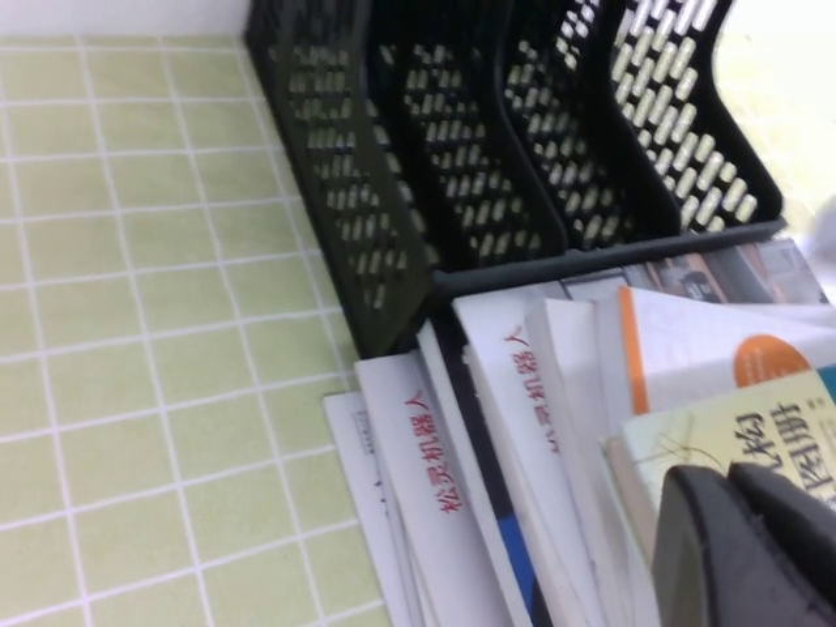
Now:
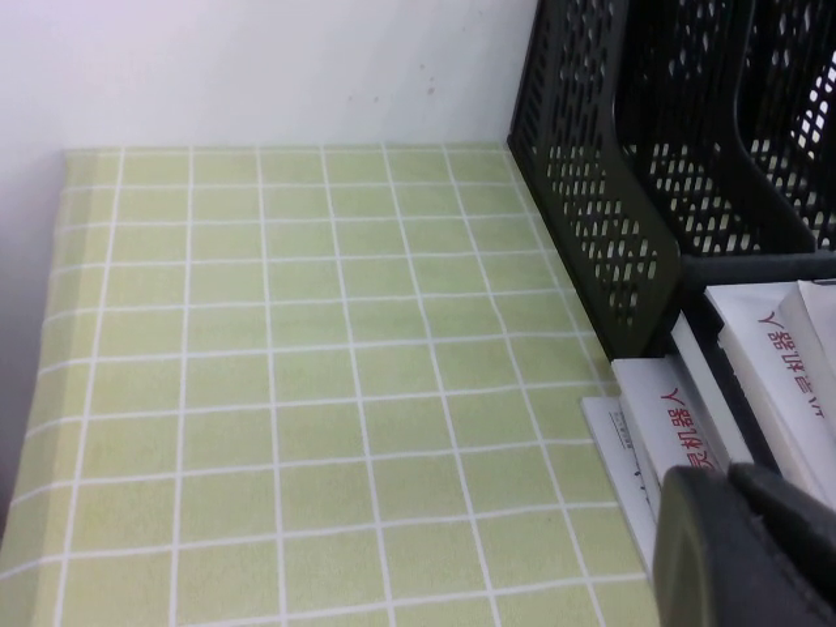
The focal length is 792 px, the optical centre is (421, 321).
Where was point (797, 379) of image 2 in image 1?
[536, 409]
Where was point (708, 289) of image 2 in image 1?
[456, 301]
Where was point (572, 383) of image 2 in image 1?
[314, 377]
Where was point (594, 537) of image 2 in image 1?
[333, 568]
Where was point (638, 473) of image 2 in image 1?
[379, 483]
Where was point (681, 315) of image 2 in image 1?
[427, 322]
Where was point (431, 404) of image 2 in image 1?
[148, 423]
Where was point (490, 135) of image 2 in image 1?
[221, 26]
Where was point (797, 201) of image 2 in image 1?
[555, 127]
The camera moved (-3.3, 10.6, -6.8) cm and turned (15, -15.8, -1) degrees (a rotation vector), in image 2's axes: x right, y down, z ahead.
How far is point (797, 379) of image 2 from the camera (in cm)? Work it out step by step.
Match in image 1: (536, 409)
Lens distortion: small
With the camera's turn undone = (536, 409) rotated by (-15, 15.8, 1) degrees = (790, 654)
Disparity in y = 654 - 379 = 275 px
Pixels from centre = 654 - 321 = 333 px
Depth = (focal length * move down - pixels from centre * move ahead) / disparity = (792 * 10.6 - 333 * (-6.8)) / 275 = (8395.2 - (-2264.4)) / 275 = 10659.6 / 275 = 38.8 cm
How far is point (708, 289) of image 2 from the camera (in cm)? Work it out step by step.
Match in image 1: (456, 301)
Lens distortion: small
With the camera's turn undone = (456, 301) rotated by (-15, 15.8, 1) degrees = (688, 521)
Disparity in y = 521 - 289 = 232 px
Pixels from centre = 521 - 321 = 200 px
Depth = (focal length * move down - pixels from centre * move ahead) / disparity = (792 * 10.6 - 200 * (-6.8)) / 232 = (8395.2 - (-1360)) / 232 = 9755.2 / 232 = 42.0 cm
